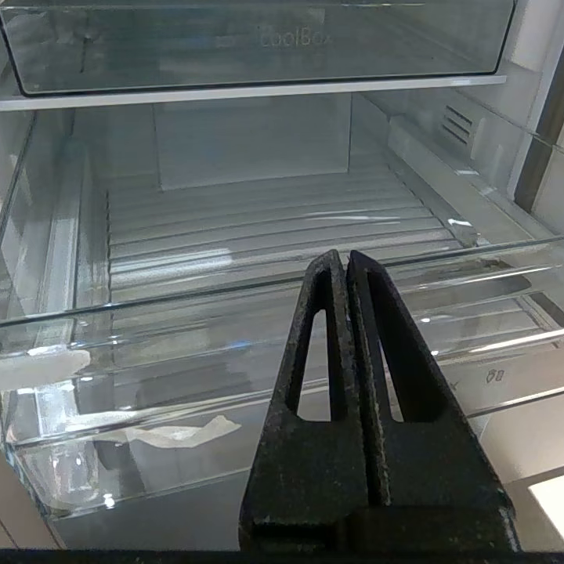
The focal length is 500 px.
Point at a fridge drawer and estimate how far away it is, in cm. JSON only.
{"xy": [106, 45], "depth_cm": 37.9}
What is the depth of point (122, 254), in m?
0.51
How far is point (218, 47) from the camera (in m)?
0.40
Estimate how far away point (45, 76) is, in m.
0.38
